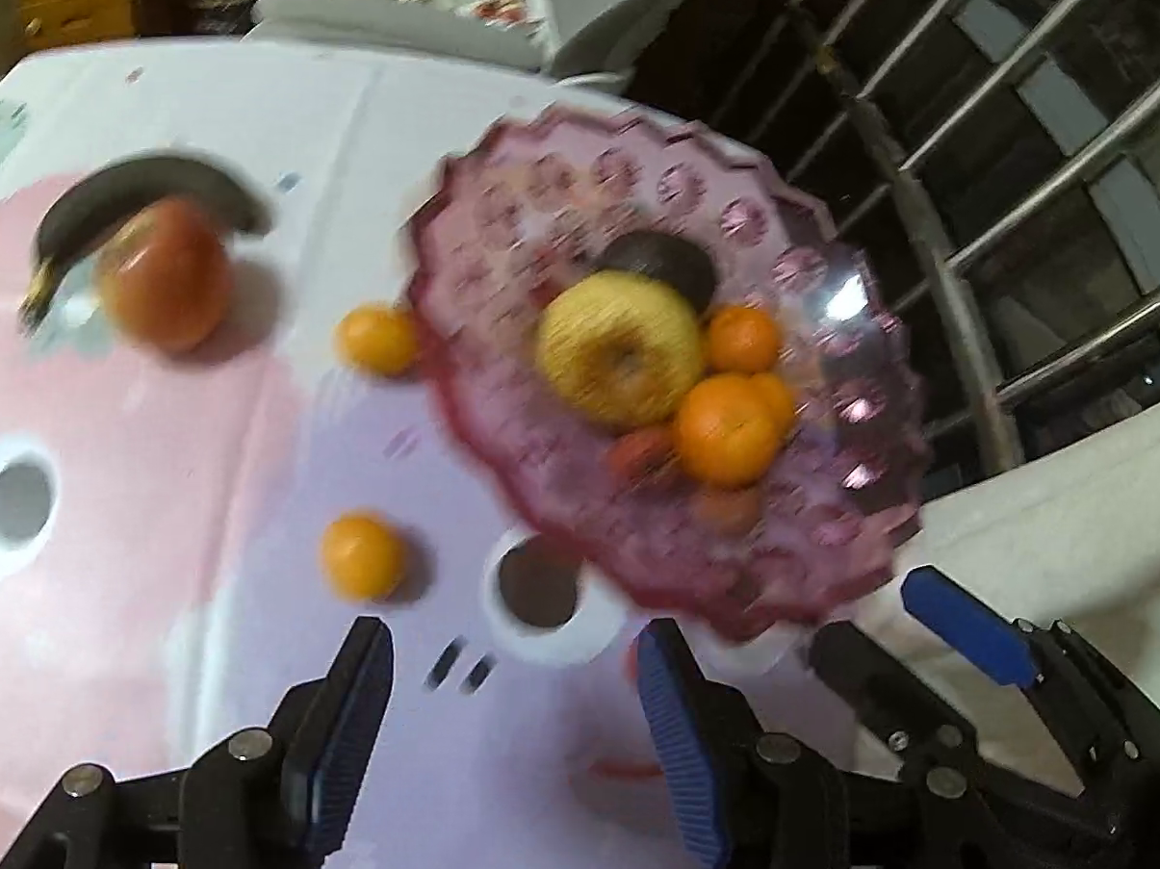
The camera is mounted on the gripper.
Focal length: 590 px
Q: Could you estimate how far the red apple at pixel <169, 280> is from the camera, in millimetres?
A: 205 mm
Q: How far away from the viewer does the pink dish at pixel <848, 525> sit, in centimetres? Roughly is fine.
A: 25 cm
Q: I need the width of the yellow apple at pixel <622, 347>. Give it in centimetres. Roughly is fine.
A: 7 cm
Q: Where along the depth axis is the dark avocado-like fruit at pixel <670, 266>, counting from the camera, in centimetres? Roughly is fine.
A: 26 cm
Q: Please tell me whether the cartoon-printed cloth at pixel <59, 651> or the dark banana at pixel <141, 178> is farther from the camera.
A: the dark banana
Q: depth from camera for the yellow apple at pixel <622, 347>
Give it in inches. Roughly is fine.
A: 9 in
